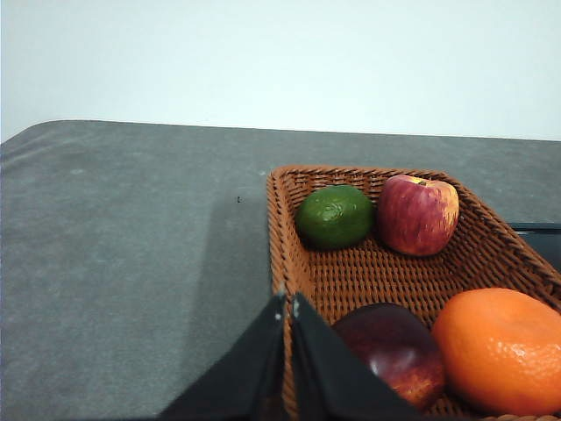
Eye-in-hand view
What's the distance from my viewpoint to pixel [520, 332]? Answer: About 0.212 metres.
Give me the direct distance from pixel [387, 314] to pixel [369, 206]. Answer: 0.160 metres or so.
What's the depth to pixel [411, 402]? Answer: The depth is 0.191 metres.
Taking depth into account, what's the distance between pixel [411, 402] and pixel [158, 264]? Answer: They're about 0.246 metres apart.
